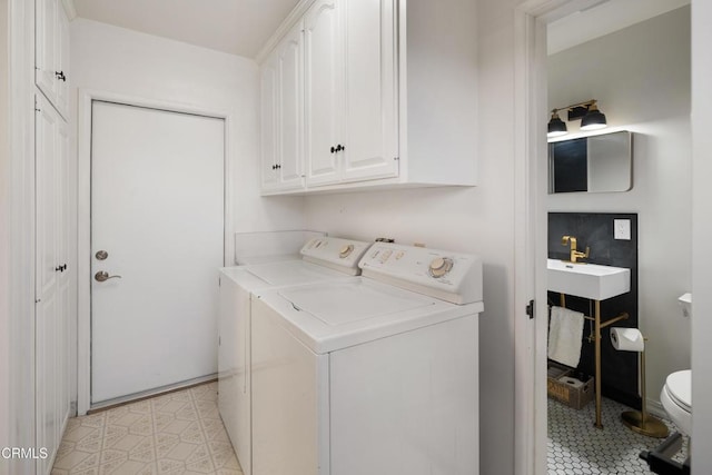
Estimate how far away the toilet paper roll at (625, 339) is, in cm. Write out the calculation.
Edge pixels: (610, 339), (644, 339)
Real size ≈ 19.5 cm
Size in the image = 644 - 610 = 34 px
Focal length ≈ 350 px
Depth = focal length × real size / size in the image = 350 × 19.5 / 34 = 200.7 cm
